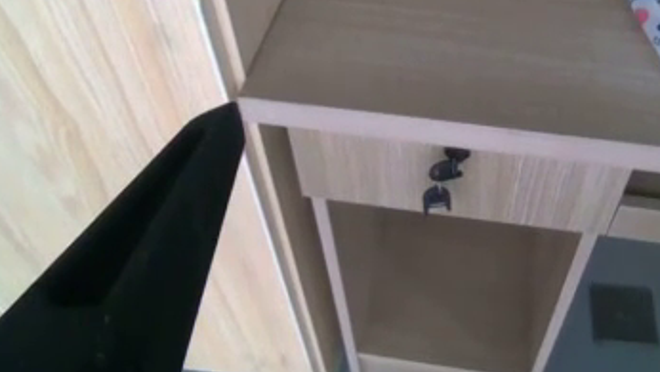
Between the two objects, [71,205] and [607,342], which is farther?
[607,342]

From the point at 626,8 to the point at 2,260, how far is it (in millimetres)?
809

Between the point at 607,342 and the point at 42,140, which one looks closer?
the point at 42,140

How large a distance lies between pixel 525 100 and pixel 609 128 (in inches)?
2.66

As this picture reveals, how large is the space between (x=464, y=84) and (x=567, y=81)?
0.085m

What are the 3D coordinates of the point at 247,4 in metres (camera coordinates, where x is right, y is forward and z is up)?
(-0.063, 0.498, 0.142)

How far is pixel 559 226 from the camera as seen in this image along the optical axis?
1.838 ft

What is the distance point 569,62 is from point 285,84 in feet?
0.771

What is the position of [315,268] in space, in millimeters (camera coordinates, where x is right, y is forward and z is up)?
(-14, 799, -102)

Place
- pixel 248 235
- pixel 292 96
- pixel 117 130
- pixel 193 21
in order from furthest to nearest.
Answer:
1. pixel 248 235
2. pixel 117 130
3. pixel 292 96
4. pixel 193 21

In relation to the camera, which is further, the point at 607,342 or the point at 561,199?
the point at 607,342

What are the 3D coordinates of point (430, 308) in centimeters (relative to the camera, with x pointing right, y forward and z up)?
(16.2, 100.0, -19.5)

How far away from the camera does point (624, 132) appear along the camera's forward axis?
44.5 cm

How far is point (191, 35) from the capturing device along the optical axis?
1.528 feet

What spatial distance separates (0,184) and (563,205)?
1.884ft

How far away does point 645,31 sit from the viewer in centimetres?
49.8

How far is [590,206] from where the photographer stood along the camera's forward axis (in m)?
0.529

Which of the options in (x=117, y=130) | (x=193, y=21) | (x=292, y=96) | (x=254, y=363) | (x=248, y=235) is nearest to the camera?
(x=193, y=21)

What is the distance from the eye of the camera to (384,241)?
105.9 cm

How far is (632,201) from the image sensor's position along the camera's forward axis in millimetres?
516

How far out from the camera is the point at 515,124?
1.505ft

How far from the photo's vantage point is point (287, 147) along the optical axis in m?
0.615

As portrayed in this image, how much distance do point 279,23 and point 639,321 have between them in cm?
87.6
